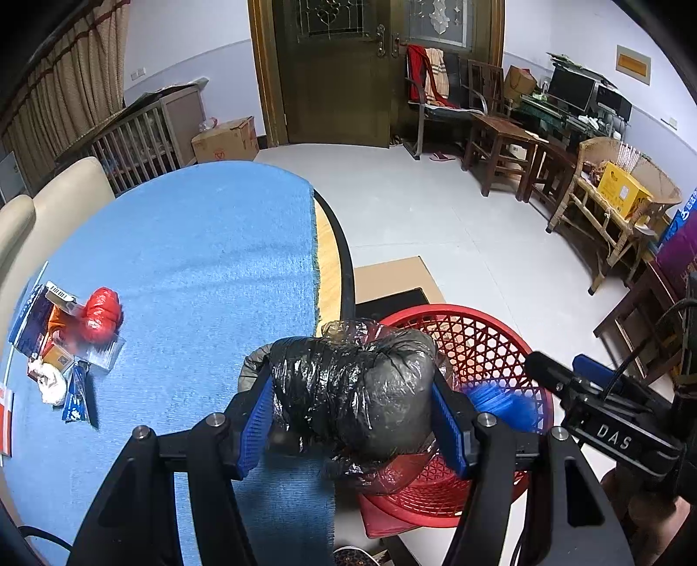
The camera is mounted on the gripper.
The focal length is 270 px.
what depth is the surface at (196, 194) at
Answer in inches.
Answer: 16.4 in
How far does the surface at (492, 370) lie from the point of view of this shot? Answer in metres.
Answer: 0.298 m
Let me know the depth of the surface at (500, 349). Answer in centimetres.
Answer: 28.8 cm
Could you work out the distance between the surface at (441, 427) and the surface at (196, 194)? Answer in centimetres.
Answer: 51.9 cm
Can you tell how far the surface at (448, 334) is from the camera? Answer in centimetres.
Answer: 31.7 cm
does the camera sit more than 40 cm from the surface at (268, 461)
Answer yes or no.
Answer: No
